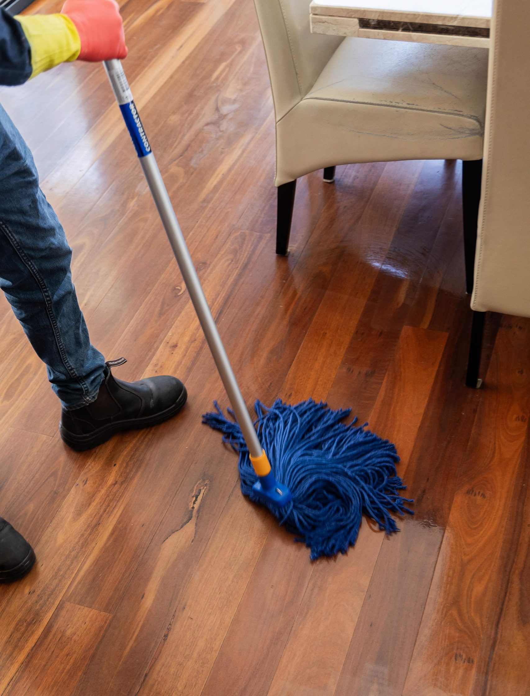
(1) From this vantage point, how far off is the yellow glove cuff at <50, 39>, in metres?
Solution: 1.826 metres
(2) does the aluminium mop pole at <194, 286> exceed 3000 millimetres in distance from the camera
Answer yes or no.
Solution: no
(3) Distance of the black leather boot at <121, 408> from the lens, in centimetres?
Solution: 253.5 centimetres
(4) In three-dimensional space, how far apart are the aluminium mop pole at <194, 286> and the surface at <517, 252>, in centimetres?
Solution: 70.0 centimetres
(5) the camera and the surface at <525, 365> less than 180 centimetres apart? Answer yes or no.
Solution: no
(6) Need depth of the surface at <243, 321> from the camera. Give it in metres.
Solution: 2.792 metres
